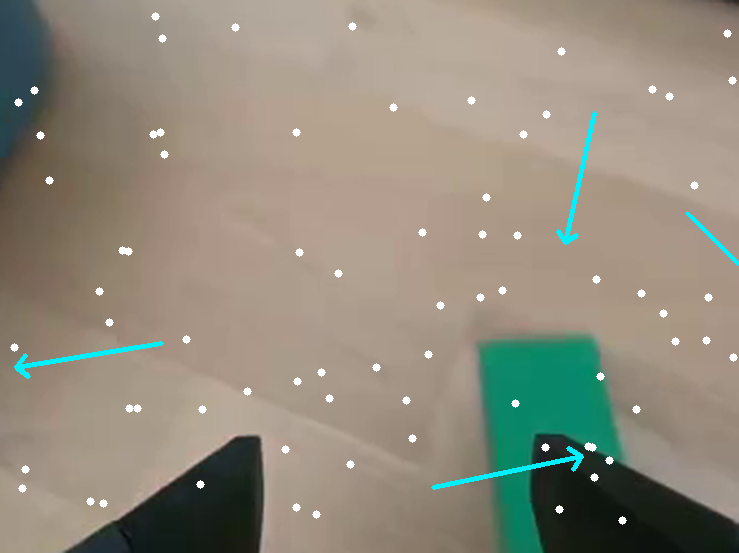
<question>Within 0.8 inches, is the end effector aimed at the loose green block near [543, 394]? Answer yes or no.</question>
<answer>No</answer>
